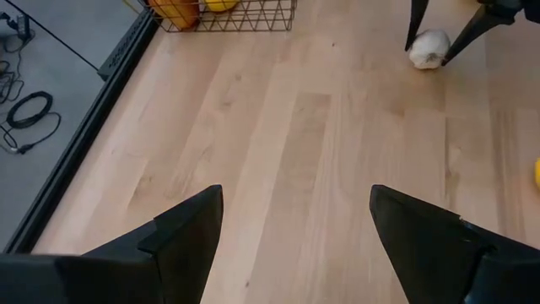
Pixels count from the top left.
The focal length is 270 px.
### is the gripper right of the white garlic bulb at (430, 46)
Nope

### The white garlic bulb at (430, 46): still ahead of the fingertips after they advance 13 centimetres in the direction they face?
Yep

